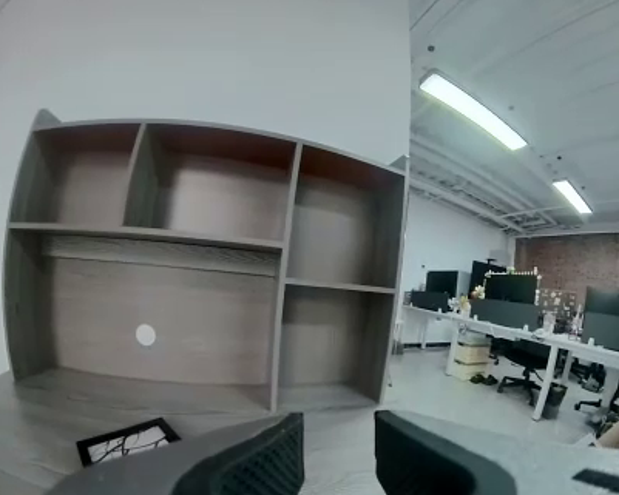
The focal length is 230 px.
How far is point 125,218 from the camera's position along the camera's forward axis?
15.34 inches

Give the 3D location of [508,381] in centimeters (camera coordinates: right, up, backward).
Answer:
(235.6, -148.2, -185.9)

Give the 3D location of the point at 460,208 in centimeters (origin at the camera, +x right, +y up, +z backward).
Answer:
(277.5, 83.2, -390.3)

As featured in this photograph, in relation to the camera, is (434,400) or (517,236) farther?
(517,236)

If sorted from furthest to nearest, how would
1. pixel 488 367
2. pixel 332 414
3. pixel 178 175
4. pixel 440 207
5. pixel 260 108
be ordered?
pixel 440 207, pixel 488 367, pixel 260 108, pixel 178 175, pixel 332 414

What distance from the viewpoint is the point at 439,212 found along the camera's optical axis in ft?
12.368

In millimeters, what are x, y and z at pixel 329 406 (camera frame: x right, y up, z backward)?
(38, -346, -431)

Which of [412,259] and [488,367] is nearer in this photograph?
[488,367]

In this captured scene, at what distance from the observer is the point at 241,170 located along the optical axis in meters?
0.577

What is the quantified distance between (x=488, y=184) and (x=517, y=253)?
2367 mm

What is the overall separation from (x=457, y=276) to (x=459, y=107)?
204.8 cm

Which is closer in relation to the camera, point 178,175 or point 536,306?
point 178,175

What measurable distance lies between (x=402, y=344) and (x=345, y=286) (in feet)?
11.455

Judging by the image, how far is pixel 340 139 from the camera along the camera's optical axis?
0.651 m

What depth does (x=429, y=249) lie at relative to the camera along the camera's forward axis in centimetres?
364.3

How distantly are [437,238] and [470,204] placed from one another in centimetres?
90.8

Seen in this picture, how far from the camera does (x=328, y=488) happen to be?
0.201 meters

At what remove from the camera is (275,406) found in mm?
403

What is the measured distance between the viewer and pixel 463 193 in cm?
360.8

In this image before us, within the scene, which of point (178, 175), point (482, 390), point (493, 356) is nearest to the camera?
point (178, 175)

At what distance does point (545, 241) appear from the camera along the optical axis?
3.511m

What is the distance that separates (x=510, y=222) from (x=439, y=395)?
4020 millimetres

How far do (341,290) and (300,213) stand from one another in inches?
8.86
